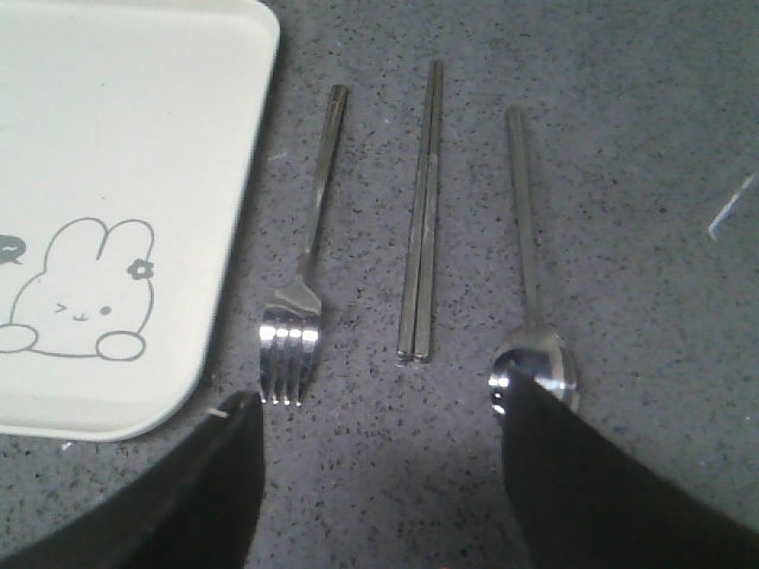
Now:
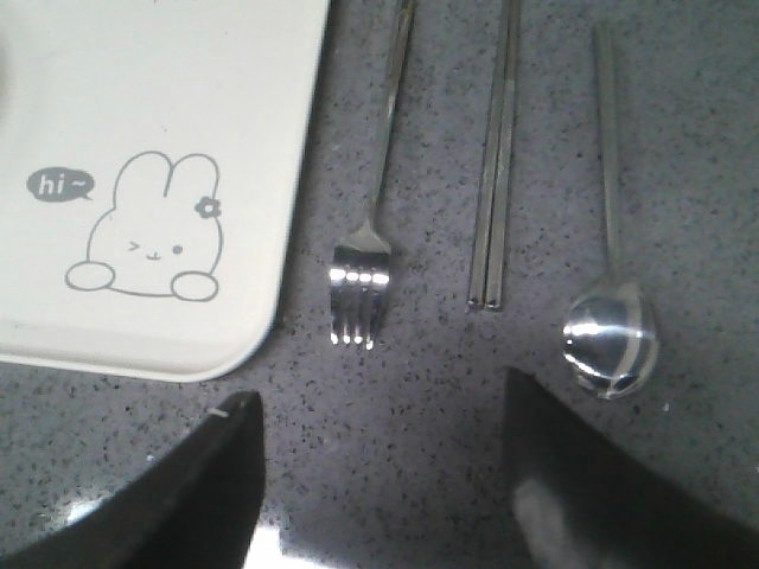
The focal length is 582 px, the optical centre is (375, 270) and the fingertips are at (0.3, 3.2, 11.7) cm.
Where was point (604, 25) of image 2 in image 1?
[516, 110]
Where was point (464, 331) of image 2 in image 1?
[394, 383]
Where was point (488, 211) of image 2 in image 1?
[415, 268]
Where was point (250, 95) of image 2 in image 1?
[190, 167]
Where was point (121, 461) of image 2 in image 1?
[25, 533]
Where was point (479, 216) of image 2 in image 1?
[408, 273]
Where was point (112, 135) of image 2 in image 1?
[49, 204]
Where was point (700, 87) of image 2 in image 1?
[602, 161]
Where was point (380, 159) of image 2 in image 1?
[313, 223]
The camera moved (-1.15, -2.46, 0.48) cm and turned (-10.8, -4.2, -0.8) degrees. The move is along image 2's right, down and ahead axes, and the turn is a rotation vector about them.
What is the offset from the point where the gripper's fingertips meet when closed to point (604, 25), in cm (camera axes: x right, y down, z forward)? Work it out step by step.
In image 1: (516, 110)
Lens distortion: small
With the camera's turn undone = (516, 110) rotated by (10.8, 4.2, 0.8) degrees = (578, -19)
Shift in y = -19 - 25 = -44 px
Pixels from centre = -19 - 270 = -289 px
Depth = (focal length · move down - pixels from centre · move ahead) / shift = (582 · (-2.46) - (-289) · 0.48) / (-44) = (-1431.72 - (-138.72)) / (-44) = -1293 / (-44) = 29.4 cm
Right of the camera ≈ 11.4 cm
Down from the camera ≈ -12.2 cm
From the fingertips = (right, down, depth) - fingertips = (11.4, -12.2, 29.4) - (0.3, 3.2, 11.7) = (11.1, -15.4, 17.7) cm
Between the fingers? no
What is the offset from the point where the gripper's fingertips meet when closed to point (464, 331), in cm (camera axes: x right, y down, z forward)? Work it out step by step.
In image 1: (394, 383)
Lens distortion: small
With the camera's turn undone = (394, 383) rotated by (10.8, 4.2, 0.8) degrees = (435, 273)
Shift in y = 273 - 331 = -58 px
Pixels from centre = 273 - 270 = 3 px
Depth = (focal length · move down - pixels from centre · move ahead) / shift = (582 · (-2.46) - 3 · 0.48) / (-58) = (-1431.72 - 1.44) / (-58) = -1433.16 / (-58) = 24.7 cm
Right of the camera = (x - centre x) · depth / focal length = (464 - 375) · 24.7 / 582 = 3.8 cm
Down from the camera = (y - centre y) · depth / focal length = (331 - 270) · 24.7 / 582 = 2.6 cm
From the fingertips = (right, down, depth) - fingertips = (3.8, 2.6, 24.7) - (0.3, 3.2, 11.7) = (3.5, -0.6, 13.0) cm
Between the fingers? no
